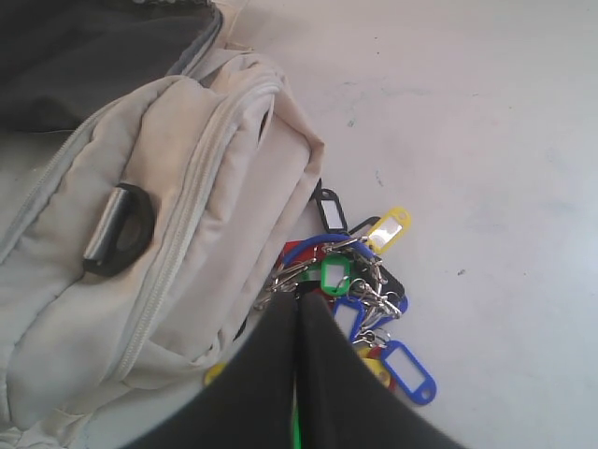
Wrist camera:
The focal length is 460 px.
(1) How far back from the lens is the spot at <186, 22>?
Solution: ~40.8 cm
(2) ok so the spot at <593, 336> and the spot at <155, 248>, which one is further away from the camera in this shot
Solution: The spot at <593, 336>
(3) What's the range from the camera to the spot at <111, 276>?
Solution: ~23.1 cm
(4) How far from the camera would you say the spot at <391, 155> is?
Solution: ~42.3 cm
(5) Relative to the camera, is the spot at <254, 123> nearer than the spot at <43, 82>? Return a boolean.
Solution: True
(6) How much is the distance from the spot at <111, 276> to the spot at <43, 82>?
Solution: ~20.3 cm
